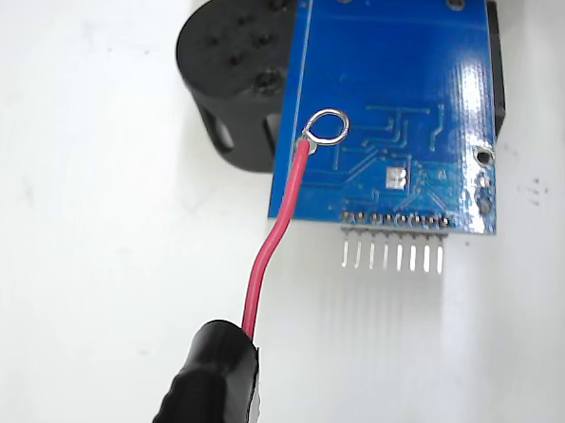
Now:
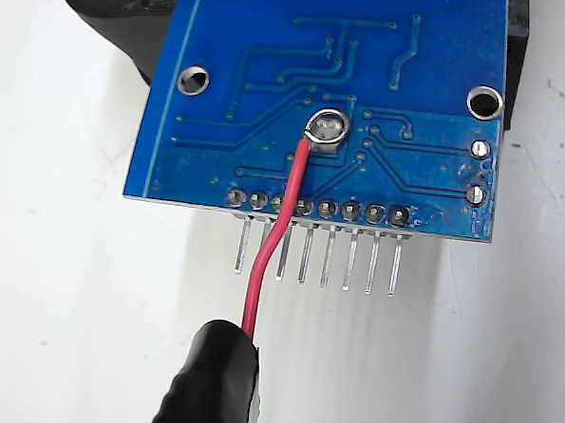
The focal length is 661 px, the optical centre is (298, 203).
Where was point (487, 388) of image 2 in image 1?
[483, 349]
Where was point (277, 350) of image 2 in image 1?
[335, 337]
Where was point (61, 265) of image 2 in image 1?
[152, 289]
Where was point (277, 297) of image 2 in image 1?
[332, 300]
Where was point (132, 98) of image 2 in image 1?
[201, 162]
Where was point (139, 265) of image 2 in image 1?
[221, 285]
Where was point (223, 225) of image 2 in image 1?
[286, 253]
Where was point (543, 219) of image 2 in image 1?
[509, 236]
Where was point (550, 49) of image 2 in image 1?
[506, 123]
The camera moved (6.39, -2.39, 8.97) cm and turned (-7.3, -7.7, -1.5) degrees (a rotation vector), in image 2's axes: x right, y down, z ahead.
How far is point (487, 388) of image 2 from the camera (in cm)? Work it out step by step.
Match in image 1: (483, 349)
Lens distortion: too large to triangulate
Depth ≈ 19.4 cm
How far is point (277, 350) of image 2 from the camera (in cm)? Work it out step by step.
Match in image 1: (335, 337)
Lens distortion: small
Corrected for the turn = (335, 337) rotated by (7.3, 7.7, 1.5) degrees = (422, 255)
Parallax in x = 422 - 277 = 145 px
Pixels from centre = 422 - 298 = 124 px
Depth = (focal length × move right - pixels from centre × move ahead) / parallax = (661 × 6.39 - 124 × 8.97) / 145 = (4223.79 - 1112.28) / 145 = 3111.51 / 145 = 21.5 cm
